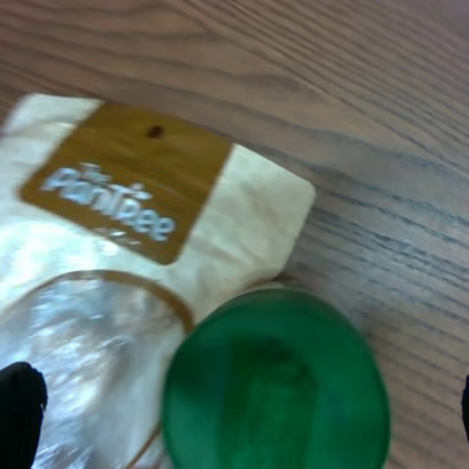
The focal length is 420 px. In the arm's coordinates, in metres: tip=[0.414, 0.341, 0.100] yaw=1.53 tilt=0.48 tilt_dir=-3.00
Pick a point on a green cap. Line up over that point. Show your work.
Green cap: pixel (275, 396)
Spot straight below the gripper: (269, 362)
Offset right in the picture ≈ 0.002 m
Offset up in the picture ≈ -0.009 m
Picture right, in the arm's axes = (cos(yaw), sin(yaw)) = (cos(1.53), sin(1.53)) = (0.041, 0.999)
Picture up, in the arm's axes = (-sin(yaw), cos(yaw)) = (-0.999, 0.041)
Move = offset right · picture right + offset up · picture up = 0.002 · (0.041, 0.999) + (-0.009) · (-0.999, 0.041) = (0.009, 0.002) m
New position = tip + move = (0.414, 0.341) + (0.009, 0.002) = (0.423, 0.343) m
Length of the move = √(0.009² + 0.002²) = 0.009 m
Lined up before the move (within 0.02 m)? 0.009 < 0.02, so yes
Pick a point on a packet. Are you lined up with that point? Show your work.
Packet: pixel (130, 216)
Spot straight below the gripper: (269, 362)
Offset right in the picture ≈ -0.060 m
Offset up in the picture ≈ 0.045 m
Picture right, in the arm's axes = (cos(yaw), sin(yaw)) = (cos(1.53), sin(1.53)) = (0.041, 0.999)
Picture up, in the arm's axes = (-sin(yaw), cos(yaw)) = (-0.999, 0.041)
Move = offset right · picture right + offset up · picture up = -0.060 · (0.041, 0.999) + 0.045 · (-0.999, 0.041) = (-0.047, -0.058) m
New position = tip + move = (0.414, 0.341) + (-0.047, -0.058) = (0.367, 0.283) m
Length of the move = √((-0.047)² + (-0.058)²) = 0.075 m
Lined up (within 0.02 m)? 0.075 ≥ 0.02, so no
